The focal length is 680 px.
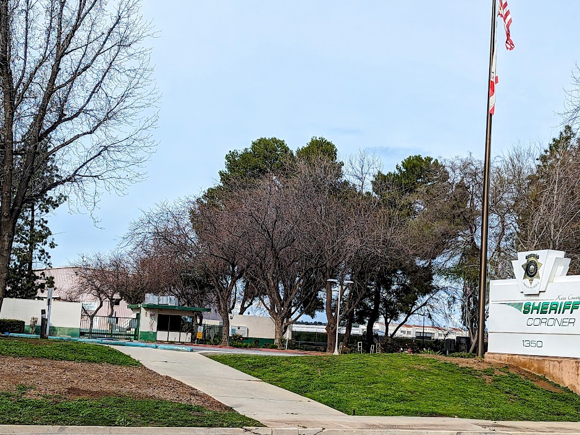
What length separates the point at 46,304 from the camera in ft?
129

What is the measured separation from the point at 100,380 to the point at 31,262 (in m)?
37.8

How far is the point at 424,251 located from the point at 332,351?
27.8 feet

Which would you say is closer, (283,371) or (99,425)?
(99,425)

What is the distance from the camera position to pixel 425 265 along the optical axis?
5013 centimetres

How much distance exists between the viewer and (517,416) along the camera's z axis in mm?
16173

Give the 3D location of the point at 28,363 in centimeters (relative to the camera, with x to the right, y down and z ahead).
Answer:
(-650, 362, 1709)

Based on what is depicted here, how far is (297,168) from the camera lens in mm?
46279

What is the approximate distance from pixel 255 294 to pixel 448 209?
16960mm

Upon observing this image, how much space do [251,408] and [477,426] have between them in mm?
4672

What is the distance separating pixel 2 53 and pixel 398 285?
36.5m

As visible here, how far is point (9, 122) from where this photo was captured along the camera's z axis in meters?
22.7

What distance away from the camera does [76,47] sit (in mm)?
24801

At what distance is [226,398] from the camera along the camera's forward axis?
50.9ft

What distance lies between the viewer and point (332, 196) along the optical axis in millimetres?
44509

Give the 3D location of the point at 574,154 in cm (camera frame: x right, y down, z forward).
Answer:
(1064, -235, 2553)

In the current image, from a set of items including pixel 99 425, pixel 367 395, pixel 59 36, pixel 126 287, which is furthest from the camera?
pixel 126 287

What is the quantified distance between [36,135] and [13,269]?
2891cm

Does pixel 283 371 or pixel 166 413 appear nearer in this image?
pixel 166 413

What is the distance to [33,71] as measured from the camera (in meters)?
23.9

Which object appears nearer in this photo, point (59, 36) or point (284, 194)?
point (59, 36)

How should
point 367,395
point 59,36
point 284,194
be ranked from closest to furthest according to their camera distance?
point 367,395 < point 59,36 < point 284,194

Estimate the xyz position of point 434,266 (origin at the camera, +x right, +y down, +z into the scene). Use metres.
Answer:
(10.09, 3.38, 47.70)
